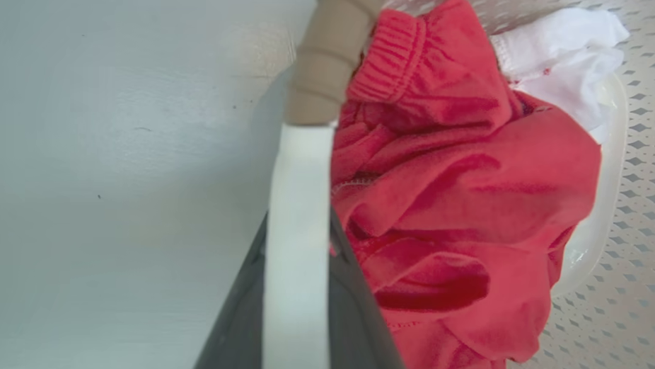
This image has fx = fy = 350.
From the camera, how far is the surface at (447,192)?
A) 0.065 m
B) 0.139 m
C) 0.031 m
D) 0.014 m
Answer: B) 0.139 m
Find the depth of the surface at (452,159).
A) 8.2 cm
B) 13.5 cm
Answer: B) 13.5 cm
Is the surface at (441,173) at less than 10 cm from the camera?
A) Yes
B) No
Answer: B) No
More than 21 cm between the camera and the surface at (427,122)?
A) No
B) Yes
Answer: A) No
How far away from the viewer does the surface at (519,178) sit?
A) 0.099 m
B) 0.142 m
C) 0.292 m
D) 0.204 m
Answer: B) 0.142 m
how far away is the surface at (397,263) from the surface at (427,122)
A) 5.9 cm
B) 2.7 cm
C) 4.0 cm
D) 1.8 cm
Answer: A) 5.9 cm
